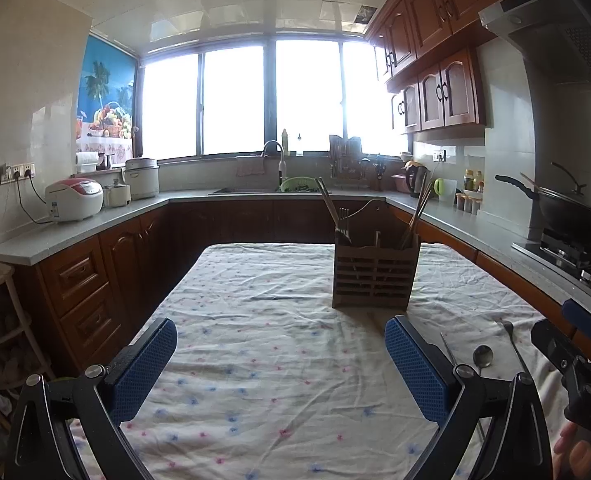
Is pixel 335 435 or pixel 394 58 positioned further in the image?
pixel 394 58

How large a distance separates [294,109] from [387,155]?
3.027 feet

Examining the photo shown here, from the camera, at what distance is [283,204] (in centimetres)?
154.4

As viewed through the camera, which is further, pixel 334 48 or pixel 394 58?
pixel 334 48

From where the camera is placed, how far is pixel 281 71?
1.963 metres

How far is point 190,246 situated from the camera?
161.1 cm

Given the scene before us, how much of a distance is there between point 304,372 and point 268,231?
1.341m

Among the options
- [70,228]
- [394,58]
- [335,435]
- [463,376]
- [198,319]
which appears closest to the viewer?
[463,376]

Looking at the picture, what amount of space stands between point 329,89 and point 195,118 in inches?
49.62

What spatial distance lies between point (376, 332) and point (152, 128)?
2589 millimetres

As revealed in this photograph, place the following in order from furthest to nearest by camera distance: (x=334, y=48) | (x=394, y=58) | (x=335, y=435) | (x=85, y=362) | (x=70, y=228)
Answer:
1. (x=334, y=48)
2. (x=394, y=58)
3. (x=70, y=228)
4. (x=85, y=362)
5. (x=335, y=435)

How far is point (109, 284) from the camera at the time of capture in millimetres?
926

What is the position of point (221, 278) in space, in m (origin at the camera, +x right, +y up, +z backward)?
(-0.161, -0.083, -0.536)

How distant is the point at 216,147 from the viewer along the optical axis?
7.056ft

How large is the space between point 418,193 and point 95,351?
6.663 feet

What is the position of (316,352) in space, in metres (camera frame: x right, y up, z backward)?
(0.030, -0.152, -0.322)

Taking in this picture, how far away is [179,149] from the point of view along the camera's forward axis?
2.123 metres

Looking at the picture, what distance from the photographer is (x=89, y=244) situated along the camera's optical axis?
787 millimetres

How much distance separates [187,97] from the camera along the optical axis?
6.494ft

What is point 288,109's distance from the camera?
6.776 ft

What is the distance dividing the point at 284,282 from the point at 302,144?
72.76 inches

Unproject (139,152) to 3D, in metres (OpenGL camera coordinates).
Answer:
(-1.519, 0.878, -2.061)

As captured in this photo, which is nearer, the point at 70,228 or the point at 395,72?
the point at 70,228
